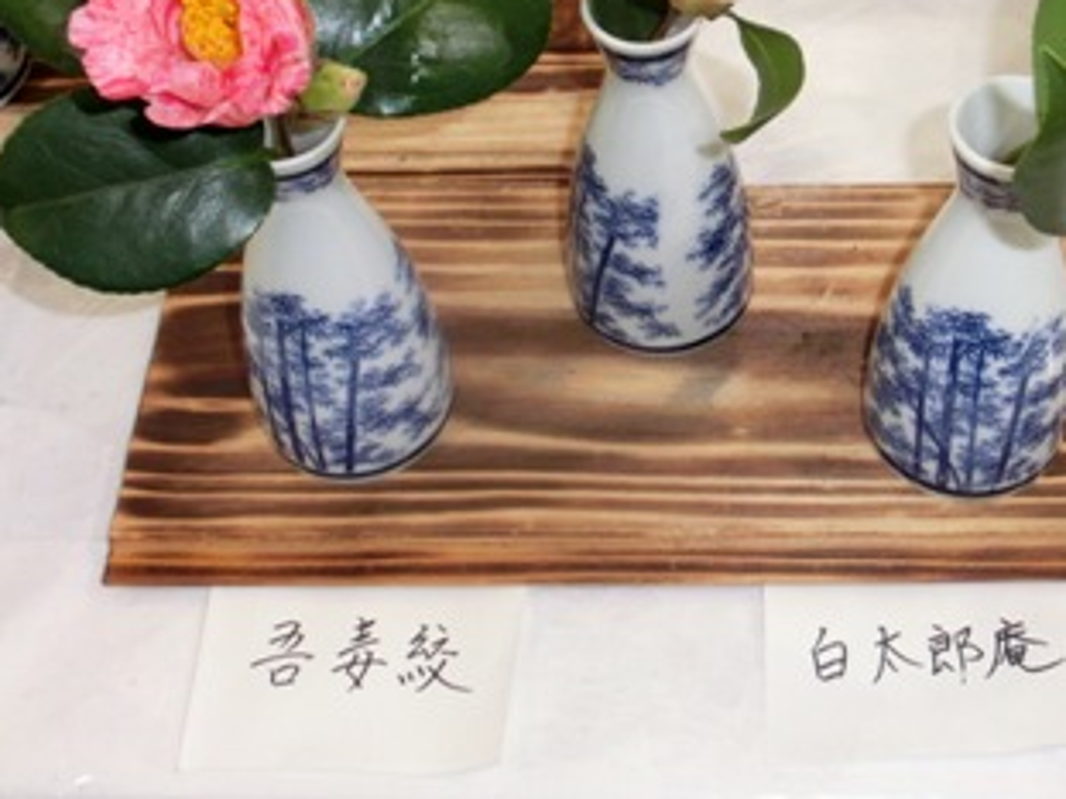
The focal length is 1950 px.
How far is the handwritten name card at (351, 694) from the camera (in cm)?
56.1
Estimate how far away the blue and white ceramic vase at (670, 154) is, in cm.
58.0
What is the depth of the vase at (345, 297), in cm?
55.1
